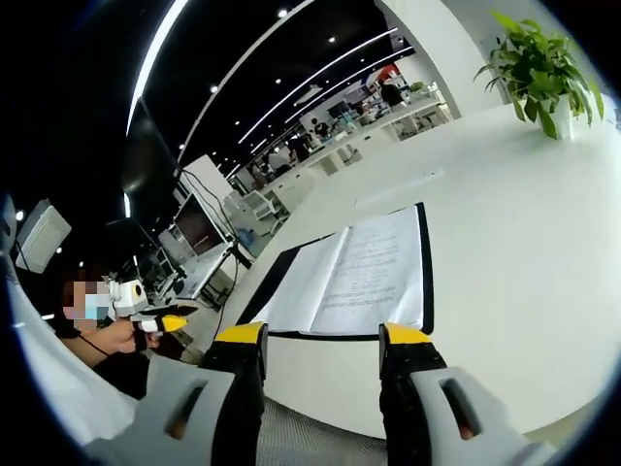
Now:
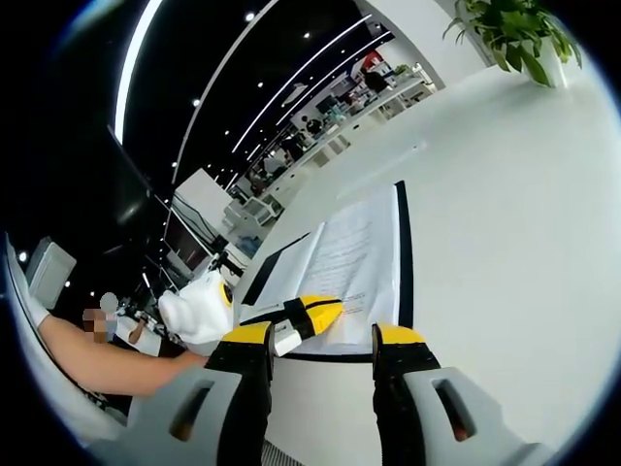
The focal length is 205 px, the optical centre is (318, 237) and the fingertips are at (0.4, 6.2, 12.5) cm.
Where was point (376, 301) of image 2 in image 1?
[407, 295]
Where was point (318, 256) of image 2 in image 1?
[347, 256]
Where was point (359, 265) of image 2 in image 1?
[389, 267]
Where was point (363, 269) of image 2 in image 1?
[393, 270]
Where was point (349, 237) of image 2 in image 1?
[378, 242]
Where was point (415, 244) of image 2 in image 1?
[434, 256]
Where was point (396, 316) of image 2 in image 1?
[422, 314]
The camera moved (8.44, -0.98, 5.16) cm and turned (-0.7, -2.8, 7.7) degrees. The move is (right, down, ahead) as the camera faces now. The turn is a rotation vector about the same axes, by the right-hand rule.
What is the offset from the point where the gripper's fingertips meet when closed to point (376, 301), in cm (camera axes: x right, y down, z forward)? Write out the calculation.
Same point in image 1: (407, 295)
Lens distortion: too large to triangulate
Depth: about 20.2 cm
Right of the camera: about 6.1 cm
Down from the camera: about 6.7 cm
Offset = (right, down, depth) - fingertips = (6.1, 6.7, 20.2) - (0.4, 6.2, 12.5) = (5.7, 0.5, 7.7) cm
Is that point where the fingertips would close? no
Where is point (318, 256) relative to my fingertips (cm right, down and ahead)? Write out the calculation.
Same point in image 1: (347, 256)
Lens distortion: small
With the camera's turn undone = (347, 256) rotated by (0.7, 2.8, -7.7) degrees = (359, 249)
Parallax in x = 359 - 318 = 41 px
Pixels from centre = 359 - 318 = 41 px
Depth = (focal length * move right - pixels from centre * move ahead) / parallax = (205 * 8.44 - 41 * 5.16) / 41 = (1730.2 - 211.56) / 41 = 1518.64 / 41 = 37.0 cm
Right of the camera = (x - centre x) * depth / focal length = (318 - 318) * 37.0 / 205 = 0.0 cm
Down from the camera = (y - centre y) * depth / focal length = (256 - 237) * 37.0 / 205 = 3.4 cm
Offset = (right, down, depth) - fingertips = (0.0, 3.4, 37.0) - (0.4, 6.2, 12.5) = (-0.4, -2.8, 24.5) cm
Is that point where the fingertips would close? no
